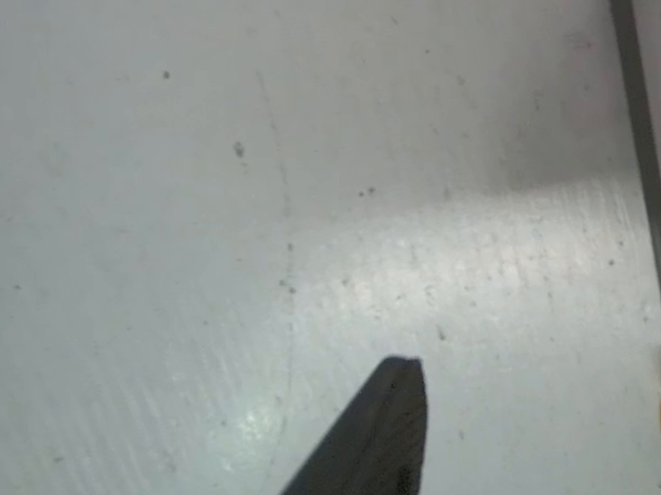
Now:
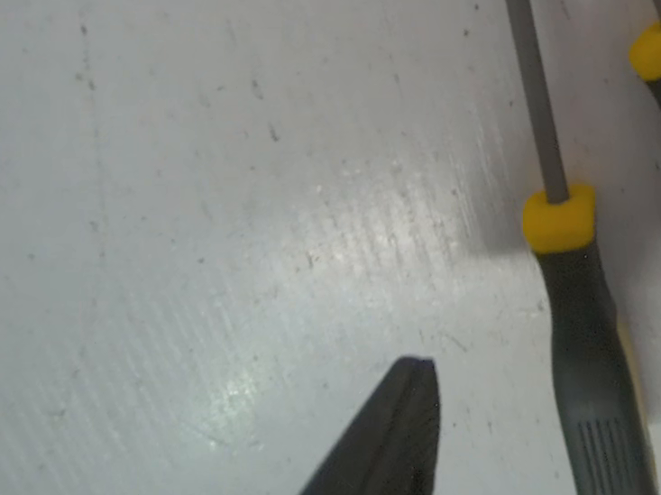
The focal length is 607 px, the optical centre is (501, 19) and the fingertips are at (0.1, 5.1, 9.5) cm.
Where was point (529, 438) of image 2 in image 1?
out of view
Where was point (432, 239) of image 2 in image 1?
[570, 424]
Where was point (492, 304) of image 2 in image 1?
[618, 479]
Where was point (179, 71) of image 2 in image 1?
[366, 282]
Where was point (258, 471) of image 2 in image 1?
out of view
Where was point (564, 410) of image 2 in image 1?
out of view
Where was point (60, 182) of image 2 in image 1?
[256, 364]
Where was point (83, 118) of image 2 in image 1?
[281, 315]
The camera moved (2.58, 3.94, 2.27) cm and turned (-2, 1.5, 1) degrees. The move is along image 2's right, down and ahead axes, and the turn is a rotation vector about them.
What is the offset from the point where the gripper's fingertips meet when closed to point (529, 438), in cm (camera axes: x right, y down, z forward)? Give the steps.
Match in image 1: out of view, so can't triangulate
Estimated depth ≈ 12.2 cm
Right of the camera ≈ 0.5 cm
Down from the camera ≈ 7.9 cm
Offset = (right, down, depth) - fingertips = (0.5, 7.9, 12.2) - (0.1, 5.1, 9.5) = (0.4, 2.8, 2.7) cm
If I closed now, would that point be between the fingertips? no
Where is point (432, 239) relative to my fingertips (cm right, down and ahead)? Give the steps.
Match in image 1: (570, 424)
Lens distortion: small, but non-square pixels can throw off triangulation
Estimated depth ≈ 11.2 cm
Right of the camera ≈ -1.3 cm
Down from the camera ≈ 3.8 cm
Offset = (right, down, depth) - fingertips = (-1.3, 3.8, 11.2) - (0.1, 5.1, 9.5) = (-1.4, -1.3, 1.7) cm
If I closed now, would that point be between the fingertips? no
